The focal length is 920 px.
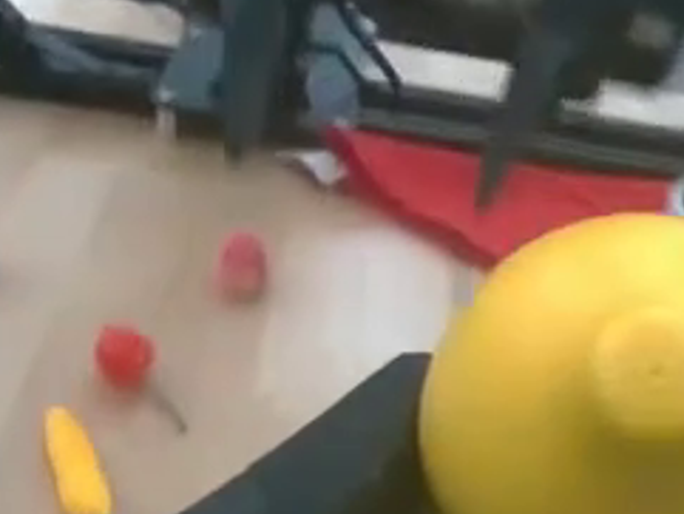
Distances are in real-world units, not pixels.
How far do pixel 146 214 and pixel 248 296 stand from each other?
8.9 centimetres

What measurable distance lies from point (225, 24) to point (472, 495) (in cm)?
22.6

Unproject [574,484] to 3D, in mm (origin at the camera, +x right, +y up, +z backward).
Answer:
(20, -20, -77)

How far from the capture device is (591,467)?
7.6 cm

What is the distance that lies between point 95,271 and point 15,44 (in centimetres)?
19.9

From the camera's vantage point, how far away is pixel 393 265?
53.1cm

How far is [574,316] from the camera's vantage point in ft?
0.270

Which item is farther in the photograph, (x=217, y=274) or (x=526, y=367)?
(x=217, y=274)

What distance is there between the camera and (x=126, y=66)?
640 mm

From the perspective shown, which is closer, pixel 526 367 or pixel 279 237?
pixel 526 367

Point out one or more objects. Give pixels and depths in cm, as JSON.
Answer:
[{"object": "lemon", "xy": [642, 438], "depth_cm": 7.3}]

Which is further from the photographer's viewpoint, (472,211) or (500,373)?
(472,211)

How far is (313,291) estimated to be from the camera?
504 millimetres

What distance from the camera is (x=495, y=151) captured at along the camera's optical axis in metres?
0.280

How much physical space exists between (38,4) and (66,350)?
36.7cm

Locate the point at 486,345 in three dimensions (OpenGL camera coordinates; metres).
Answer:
(0.014, -0.008, -0.088)

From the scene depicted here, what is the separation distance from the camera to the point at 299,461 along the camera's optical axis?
8.0cm

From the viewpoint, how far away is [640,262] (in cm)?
8.5
